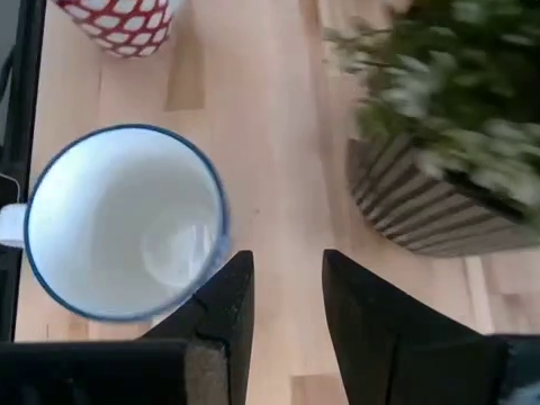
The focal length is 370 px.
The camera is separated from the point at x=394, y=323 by 6.5 centimetres.
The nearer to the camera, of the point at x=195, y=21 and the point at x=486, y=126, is the point at x=486, y=126.
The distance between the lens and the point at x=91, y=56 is 28.9 centimetres.
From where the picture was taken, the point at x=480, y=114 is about 10.5 centimetres away.
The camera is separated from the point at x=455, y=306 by 24.2 centimetres.
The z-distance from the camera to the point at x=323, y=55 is 28.6 centimetres.
